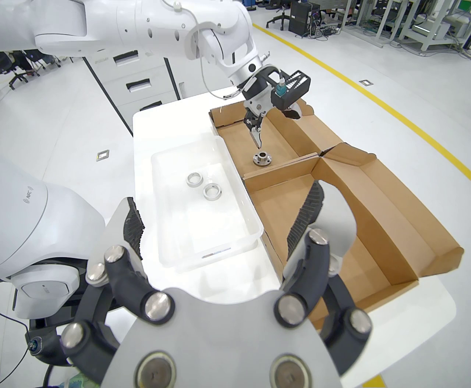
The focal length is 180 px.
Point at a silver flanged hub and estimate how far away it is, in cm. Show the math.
Pixel: (262, 158)
Edges: (252, 158), (271, 158)
Span in pixels = 271 - 252 = 19 px
Actual span: about 5.5 cm
Depth = focal length * actual span / span in pixels = 180 * 5.5 / 19 = 52.1 cm
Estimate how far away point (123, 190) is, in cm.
132.3
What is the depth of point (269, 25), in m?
3.352
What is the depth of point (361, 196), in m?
0.391
